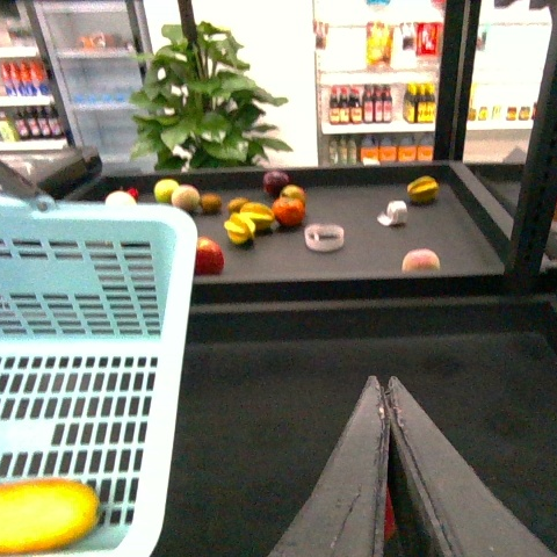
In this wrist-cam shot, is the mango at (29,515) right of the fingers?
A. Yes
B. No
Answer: B
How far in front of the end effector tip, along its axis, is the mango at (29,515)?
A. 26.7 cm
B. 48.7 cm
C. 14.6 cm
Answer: C
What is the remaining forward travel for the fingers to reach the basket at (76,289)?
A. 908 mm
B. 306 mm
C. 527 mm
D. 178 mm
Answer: B
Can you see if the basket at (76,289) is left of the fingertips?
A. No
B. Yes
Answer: B
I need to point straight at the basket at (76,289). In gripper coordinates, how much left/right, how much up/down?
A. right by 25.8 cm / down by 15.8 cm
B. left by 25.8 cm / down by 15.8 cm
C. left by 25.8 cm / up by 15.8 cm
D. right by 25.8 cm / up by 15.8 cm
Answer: B
